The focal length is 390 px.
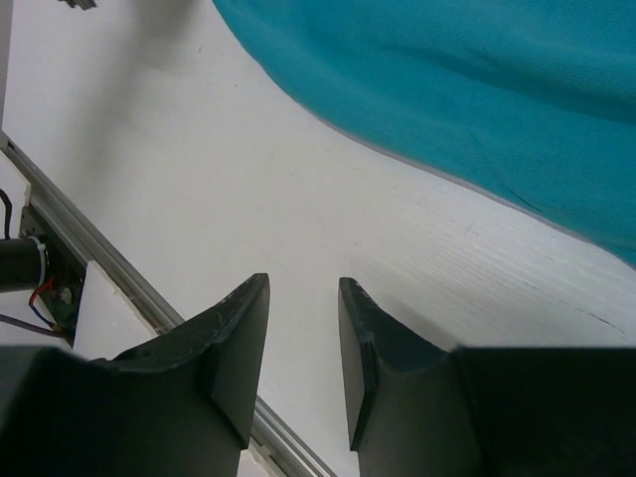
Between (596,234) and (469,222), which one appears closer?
(596,234)

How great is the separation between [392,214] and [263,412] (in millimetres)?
164

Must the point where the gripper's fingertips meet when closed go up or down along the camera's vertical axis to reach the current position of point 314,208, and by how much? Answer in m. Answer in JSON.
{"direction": "up", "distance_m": 0.038}

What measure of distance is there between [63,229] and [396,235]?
436 mm

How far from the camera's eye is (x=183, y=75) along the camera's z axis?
12.03 inches

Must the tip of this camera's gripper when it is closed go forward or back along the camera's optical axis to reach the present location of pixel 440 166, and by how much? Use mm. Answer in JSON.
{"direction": "forward", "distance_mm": 26}

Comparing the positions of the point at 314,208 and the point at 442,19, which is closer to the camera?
the point at 442,19

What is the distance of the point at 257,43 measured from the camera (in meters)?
0.24

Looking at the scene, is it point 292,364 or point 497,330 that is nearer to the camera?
point 497,330

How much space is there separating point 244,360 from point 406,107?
0.449ft

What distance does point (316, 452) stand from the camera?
238 millimetres

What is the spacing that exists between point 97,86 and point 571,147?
42.7 cm

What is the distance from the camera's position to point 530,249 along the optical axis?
6.44 inches

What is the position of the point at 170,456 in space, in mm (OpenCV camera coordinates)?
(-23, 33, 60)

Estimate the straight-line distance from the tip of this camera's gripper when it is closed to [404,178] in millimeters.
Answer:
85

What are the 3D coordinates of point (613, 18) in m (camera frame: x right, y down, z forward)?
(0.104, -0.080, 0.136)

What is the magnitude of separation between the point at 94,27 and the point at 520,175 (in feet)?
1.43

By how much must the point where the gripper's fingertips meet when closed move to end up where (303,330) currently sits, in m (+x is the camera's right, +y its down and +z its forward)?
(-0.003, 0.037, 0.091)

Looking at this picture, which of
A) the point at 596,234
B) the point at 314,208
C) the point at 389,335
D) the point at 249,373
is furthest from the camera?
the point at 314,208

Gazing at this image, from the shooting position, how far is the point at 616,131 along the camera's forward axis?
0.14 metres

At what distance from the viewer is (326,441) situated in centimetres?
23.3

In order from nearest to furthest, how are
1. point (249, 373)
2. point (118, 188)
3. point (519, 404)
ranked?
point (519, 404)
point (249, 373)
point (118, 188)

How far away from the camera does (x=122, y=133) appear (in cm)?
36.8

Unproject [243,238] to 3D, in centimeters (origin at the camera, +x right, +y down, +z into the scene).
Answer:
(-5.2, -0.4, 27.0)

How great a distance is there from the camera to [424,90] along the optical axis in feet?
0.59

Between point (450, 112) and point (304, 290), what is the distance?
0.13 metres

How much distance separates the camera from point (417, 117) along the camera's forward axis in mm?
179
